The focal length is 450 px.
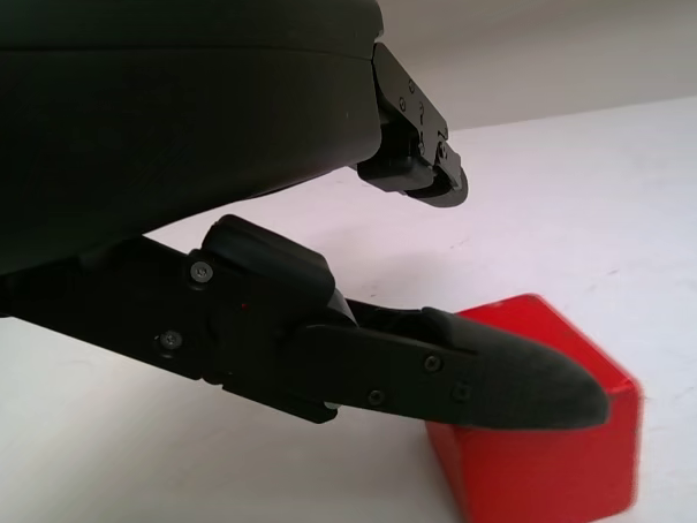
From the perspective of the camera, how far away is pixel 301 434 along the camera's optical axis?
0.190m

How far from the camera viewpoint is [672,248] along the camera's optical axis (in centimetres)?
23.3

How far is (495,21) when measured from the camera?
45.6 centimetres

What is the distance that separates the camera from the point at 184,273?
0.077 m

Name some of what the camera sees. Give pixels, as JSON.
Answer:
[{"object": "red block", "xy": [550, 465]}]

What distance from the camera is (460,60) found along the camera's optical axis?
1.595 feet

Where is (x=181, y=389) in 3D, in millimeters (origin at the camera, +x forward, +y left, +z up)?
(233, 87, -67)

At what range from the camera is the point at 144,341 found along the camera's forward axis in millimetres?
77

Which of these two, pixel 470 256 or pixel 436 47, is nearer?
pixel 470 256

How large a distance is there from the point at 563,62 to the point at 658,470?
1.399 ft

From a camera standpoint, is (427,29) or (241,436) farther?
(427,29)

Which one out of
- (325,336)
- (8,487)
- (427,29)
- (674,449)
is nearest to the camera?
(325,336)

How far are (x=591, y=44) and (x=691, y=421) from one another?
1.341 ft

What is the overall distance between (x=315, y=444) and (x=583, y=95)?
17.44 inches

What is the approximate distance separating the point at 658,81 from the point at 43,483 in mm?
555

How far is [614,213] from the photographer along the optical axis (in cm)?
27.7

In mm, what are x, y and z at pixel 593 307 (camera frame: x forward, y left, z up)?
(211, -114, -21)

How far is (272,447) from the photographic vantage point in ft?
0.615
